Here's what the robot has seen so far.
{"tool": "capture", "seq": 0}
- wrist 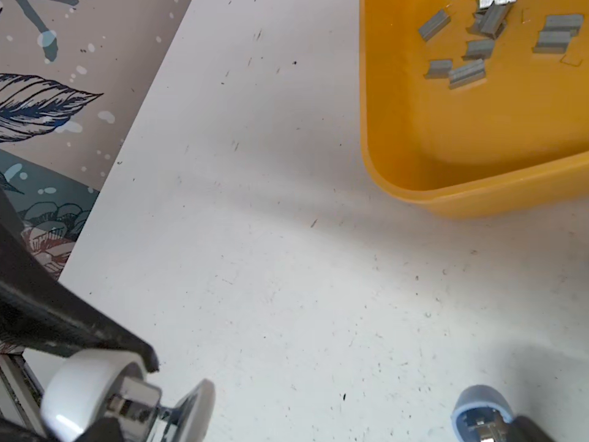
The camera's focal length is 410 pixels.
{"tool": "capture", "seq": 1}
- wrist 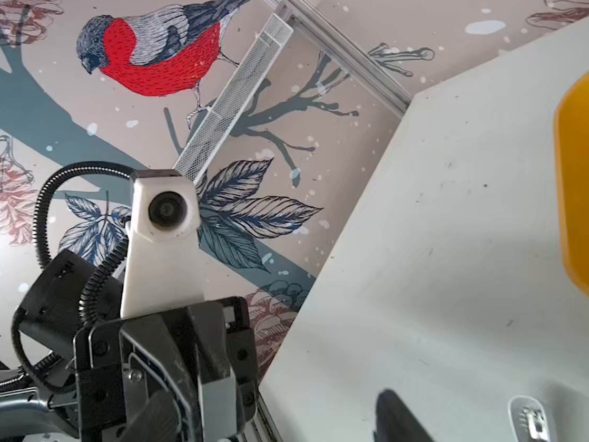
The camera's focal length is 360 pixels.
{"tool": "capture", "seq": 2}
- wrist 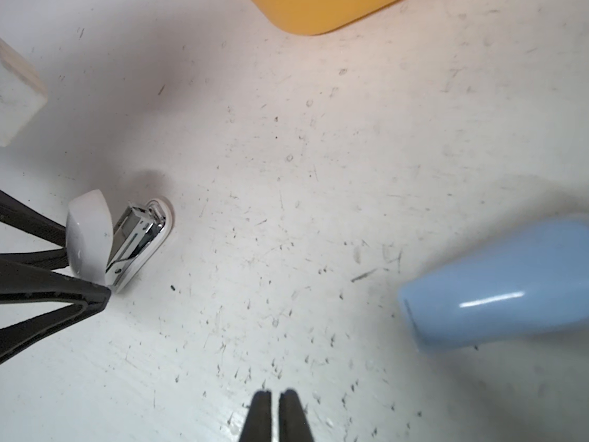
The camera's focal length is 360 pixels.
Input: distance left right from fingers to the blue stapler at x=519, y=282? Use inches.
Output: 2.5 inches right to line up with the blue stapler at x=519, y=282.
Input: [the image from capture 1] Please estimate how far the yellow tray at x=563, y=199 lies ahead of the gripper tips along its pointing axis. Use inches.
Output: Looks like 8.0 inches.
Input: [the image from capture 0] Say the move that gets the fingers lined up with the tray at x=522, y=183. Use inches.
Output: Just 4.2 inches right and 0.1 inches up.
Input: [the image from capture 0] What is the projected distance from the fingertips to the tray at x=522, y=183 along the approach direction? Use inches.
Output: 4.9 inches forward.
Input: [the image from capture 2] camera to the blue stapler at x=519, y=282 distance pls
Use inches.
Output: Looks like 3.6 inches.
